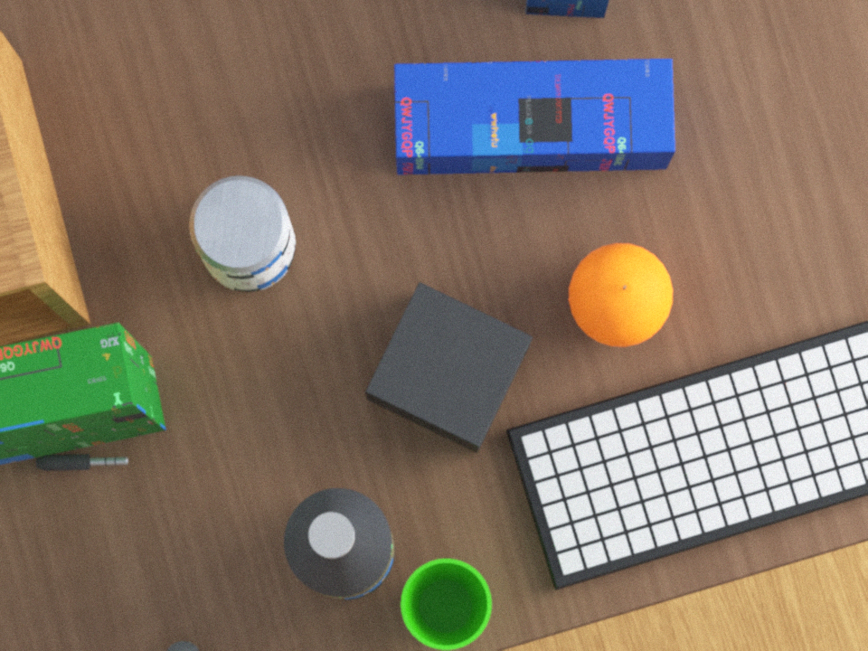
depth of the can @ 242,233 (meters) = 1.9
viewer distance to the cup @ 446,604 (meters) = 2.0
the box @ 448,367 depth (meters) = 2.0
the surface at 828,227 depth (from camera) (meters) = 2.0
d(the box @ 448,367, the cup @ 446,604) (meters) = 0.2
estimated depth of the surface at 624,151 (meters) = 2.0
